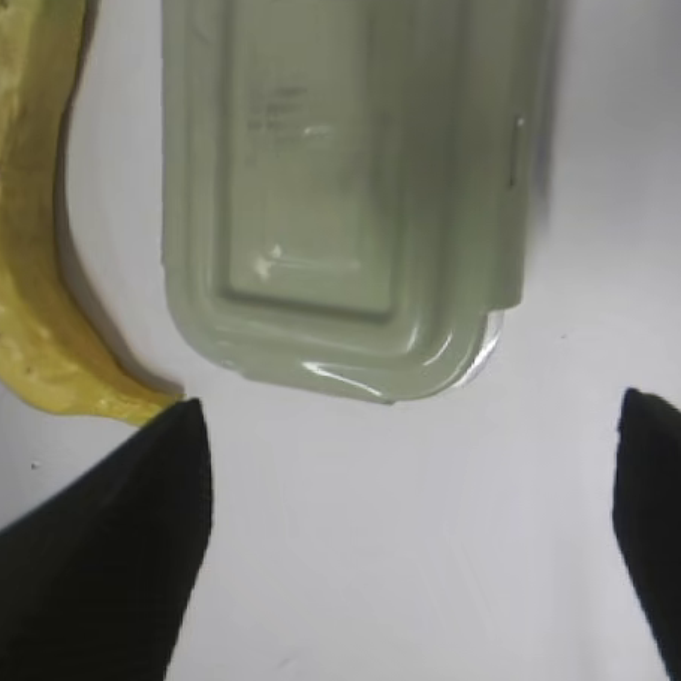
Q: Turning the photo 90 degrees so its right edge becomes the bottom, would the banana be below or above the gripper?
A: above
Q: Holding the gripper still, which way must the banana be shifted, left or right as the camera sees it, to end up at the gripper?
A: right
